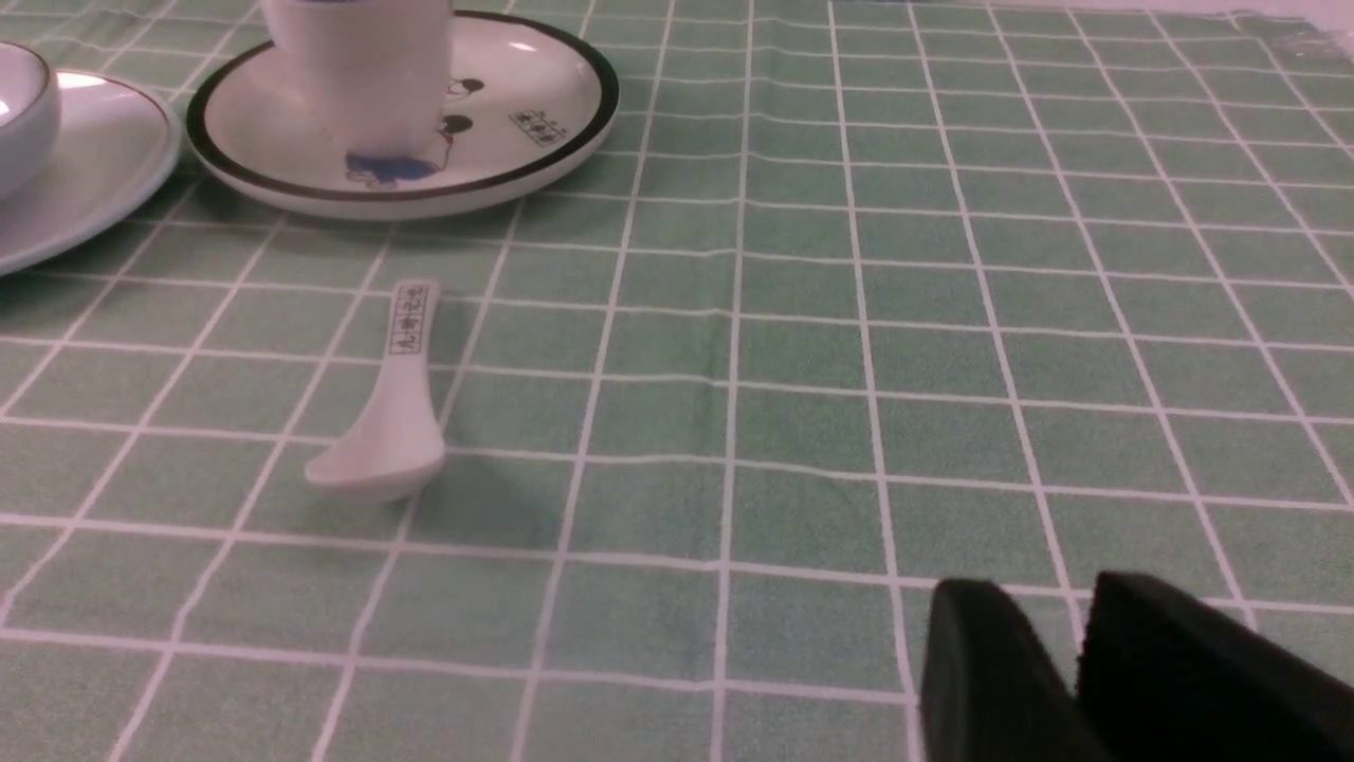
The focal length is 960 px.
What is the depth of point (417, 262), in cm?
38.1
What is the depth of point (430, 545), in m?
0.278
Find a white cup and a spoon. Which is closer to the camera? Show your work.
White cup: pixel (364, 49), depth ≈ 38.3 cm
Spoon: pixel (387, 456), depth ≈ 28.0 cm
Depths: 28.0 < 38.3
Answer: spoon
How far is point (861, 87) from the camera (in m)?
0.502
